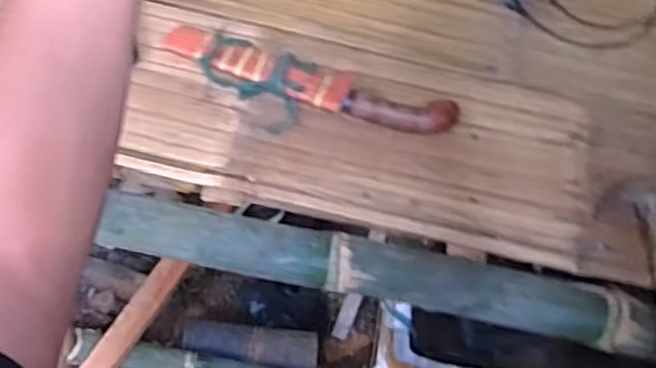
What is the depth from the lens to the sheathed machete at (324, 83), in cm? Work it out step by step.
Opposite edges: (160, 43), (450, 129)
Physical size across the line of sight ≈ 37.5 cm
Apparent size = √((450 − 160)² + (129 − 43)²) = 302 px
Focal length ≈ 740 px
Distance = focal length × physical size / apparent size = 740 × 37.5 / 302 = 91.9 cm
